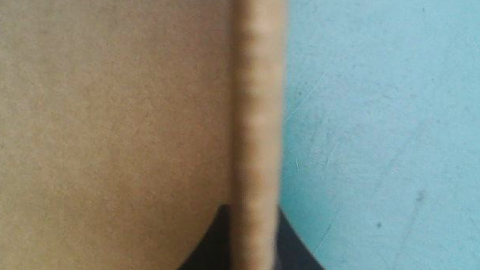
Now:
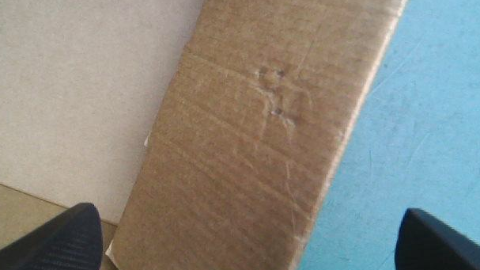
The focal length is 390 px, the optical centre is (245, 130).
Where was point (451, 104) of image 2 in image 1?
[353, 118]
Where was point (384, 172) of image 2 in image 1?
[307, 174]
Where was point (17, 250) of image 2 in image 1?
on the gripper
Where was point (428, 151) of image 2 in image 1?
[340, 156]
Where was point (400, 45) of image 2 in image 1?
[309, 78]
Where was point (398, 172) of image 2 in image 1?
[318, 173]
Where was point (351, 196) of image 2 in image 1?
[283, 195]
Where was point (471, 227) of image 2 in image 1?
[384, 217]
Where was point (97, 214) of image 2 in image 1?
on the gripper
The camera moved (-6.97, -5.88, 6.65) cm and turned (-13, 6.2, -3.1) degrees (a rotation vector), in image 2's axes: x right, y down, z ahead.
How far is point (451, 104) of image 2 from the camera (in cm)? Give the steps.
Same point in image 1: (353, 118)
Lens distortion: small
Corrected for the turn = (353, 118) rotated by (13, -6.2, 3.1) degrees = (314, 33)
Disparity in x = 314 - 451 = -137 px
Pixels from centre = 314 - 245 = 69 px
Depth = (focal length * move right - pixels from centre * move ahead) / disparity = (390 * (-6.97) - 69 * 6.65) / (-137) = (-2718.3 - 458.85) / (-137) = -3177.15 / (-137) = 23.2 cm
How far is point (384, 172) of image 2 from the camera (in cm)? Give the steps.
Same point in image 1: (307, 174)
Lens distortion: small
Corrected for the turn = (307, 174) rotated by (13, -6.2, 3.1) degrees = (264, 87)
Disparity in x = 264 - 384 = -120 px
Pixels from centre = 264 - 245 = 19 px
Depth = (focal length * move right - pixels from centre * move ahead) / disparity = (390 * (-6.97) - 19 * 6.65) / (-120) = (-2718.3 - 126.35) / (-120) = -2844.65 / (-120) = 23.7 cm
